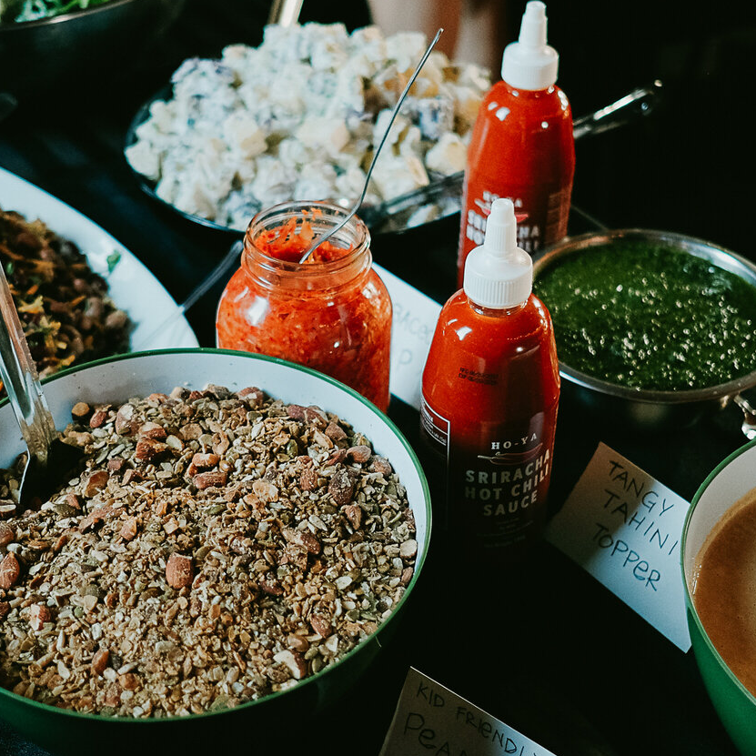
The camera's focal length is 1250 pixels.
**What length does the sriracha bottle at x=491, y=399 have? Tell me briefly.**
The longest visible dimension of the sriracha bottle at x=491, y=399 is 175 mm.

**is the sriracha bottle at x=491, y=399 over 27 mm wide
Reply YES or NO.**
YES

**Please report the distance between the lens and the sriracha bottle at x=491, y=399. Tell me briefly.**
The sriracha bottle at x=491, y=399 lies at roughly 601 mm from the camera.

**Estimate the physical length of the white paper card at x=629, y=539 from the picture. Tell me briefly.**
Measured along its longest side, the white paper card at x=629, y=539 is about 113 mm.

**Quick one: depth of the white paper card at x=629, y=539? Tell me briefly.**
The range from the camera to the white paper card at x=629, y=539 is 662 mm.

